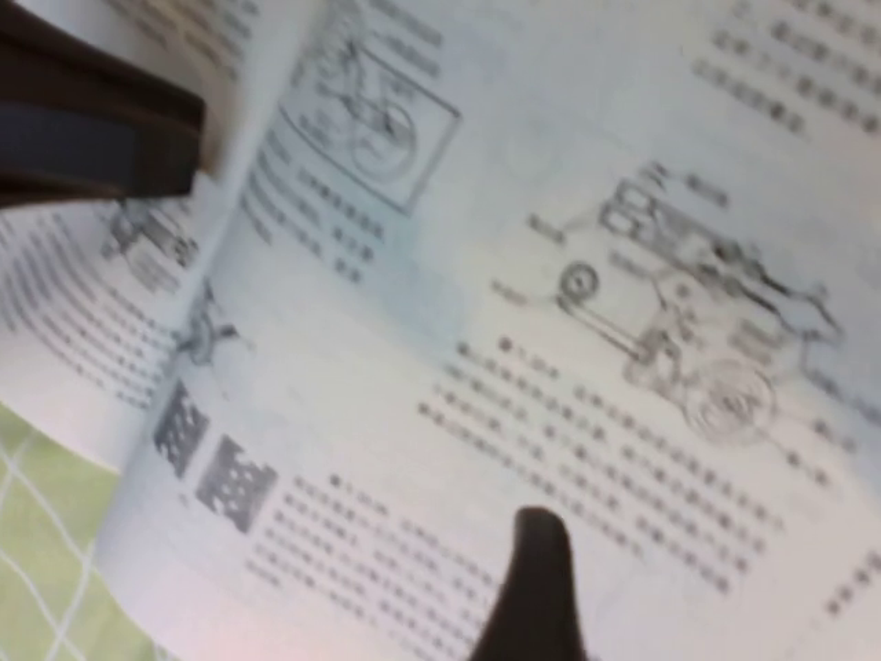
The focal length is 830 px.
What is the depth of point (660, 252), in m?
0.150
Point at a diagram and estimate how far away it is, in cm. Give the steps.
Position in the image: (372, 120)
Edges: (329, 160), (398, 71)
Size in pixels = √((398 − 329)² + (160 − 71)²) = 113 px
Real size ≈ 2.3 cm
Depth = focal length × real size / size in pixels = 830 × 2.3 / 113 = 16.9 cm
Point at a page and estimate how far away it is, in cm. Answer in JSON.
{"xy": [548, 258], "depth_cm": 15.7}
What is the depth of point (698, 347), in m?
0.151
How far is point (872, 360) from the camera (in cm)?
14.2
